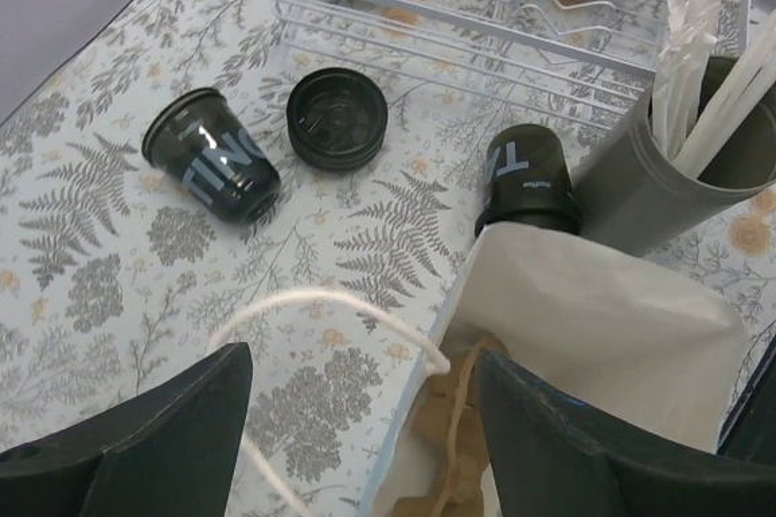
Please indicate whether the black lid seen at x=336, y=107 is to the right or left of the gripper jaws in the image.
Answer:
Left
Name the horizontal direction in the image that the black coffee cup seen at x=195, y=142 should be moved to align with the gripper.
Answer:
Right
Would the gripper fingertips undershoot the black lid given a forward move of 48 cm?
Answer:
No
